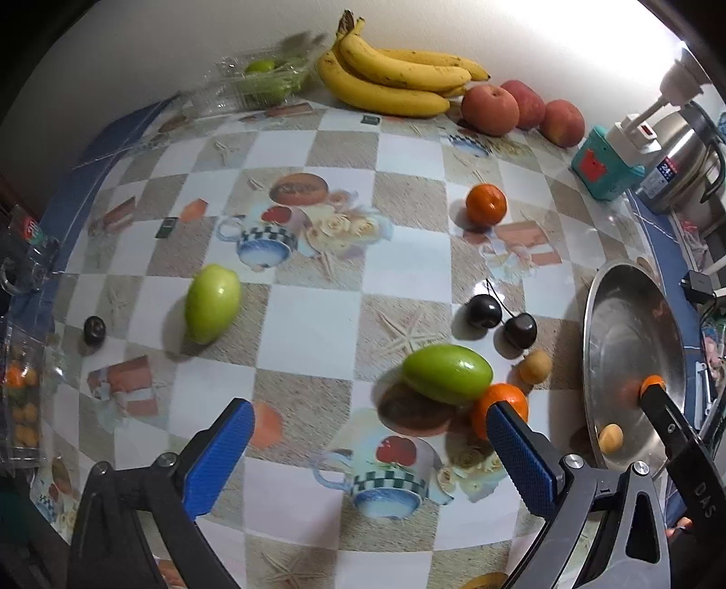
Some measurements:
Ranking point (451, 140) and point (551, 446) by depth, the farther comes out as point (451, 140).
Judging by eye, point (277, 369) is 7.0 in from the camera.
Of point (212, 281) and point (399, 208), the lower depth value goes to point (212, 281).
The distance from the camera to point (454, 477) is 6.4 in.
Measured point to point, point (456, 429) and point (399, 208) are 7.1 in apart.
As the crow flies, point (277, 369) to point (551, 446) is 6.4 in.
Judging by eye, point (456, 429) is 6.8 in from the camera.
